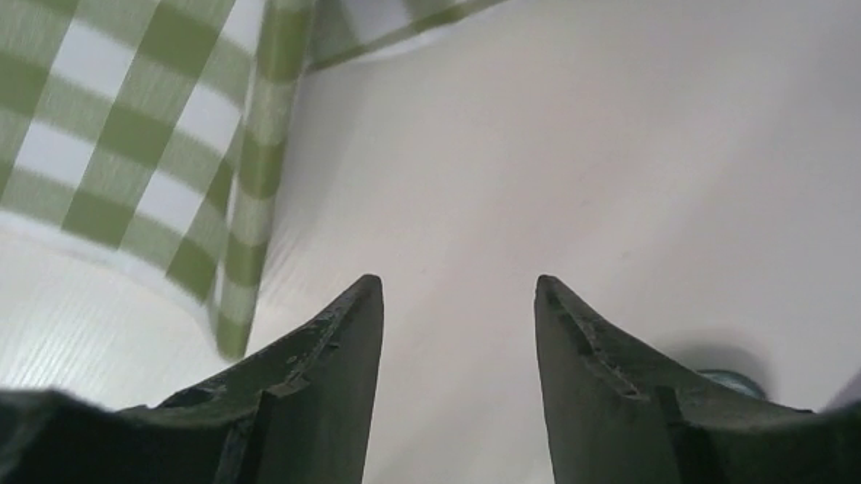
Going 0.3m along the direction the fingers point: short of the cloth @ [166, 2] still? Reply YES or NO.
NO.

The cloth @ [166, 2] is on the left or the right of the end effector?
left

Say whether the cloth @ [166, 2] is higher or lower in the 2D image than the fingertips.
Higher.

